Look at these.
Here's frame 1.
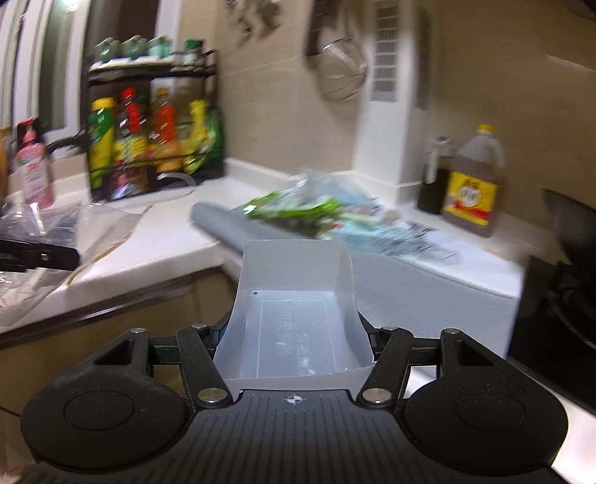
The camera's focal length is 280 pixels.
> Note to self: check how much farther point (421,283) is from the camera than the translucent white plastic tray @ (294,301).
Point (421,283) is farther by 6.9 inches.
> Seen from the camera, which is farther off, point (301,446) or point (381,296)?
I think point (381,296).
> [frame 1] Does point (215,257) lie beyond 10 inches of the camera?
yes
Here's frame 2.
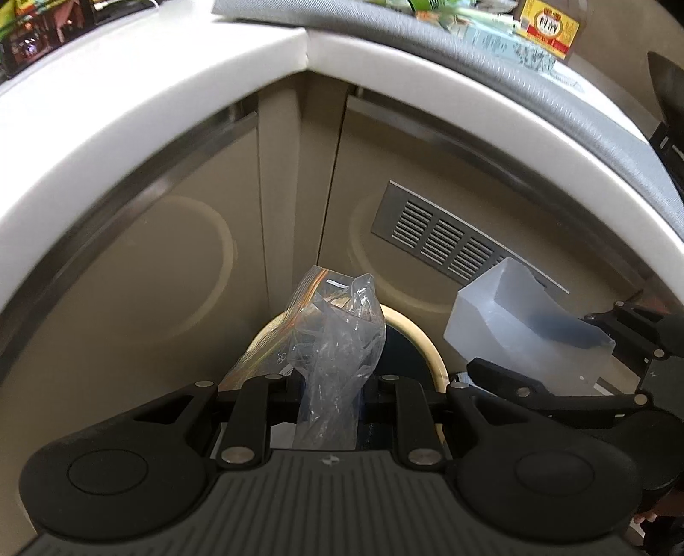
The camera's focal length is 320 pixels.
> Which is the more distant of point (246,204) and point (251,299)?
Point (251,299) is the farther one.
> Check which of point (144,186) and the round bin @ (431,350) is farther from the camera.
The round bin @ (431,350) is more distant.
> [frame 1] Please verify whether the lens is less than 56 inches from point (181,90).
yes
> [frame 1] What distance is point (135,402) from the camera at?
Approximately 1.9 inches.
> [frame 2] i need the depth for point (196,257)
The depth is 10.2 inches.
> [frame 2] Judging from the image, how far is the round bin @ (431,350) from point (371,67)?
Just about 13.9 inches.
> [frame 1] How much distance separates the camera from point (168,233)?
Somewhere near 17.8 inches.
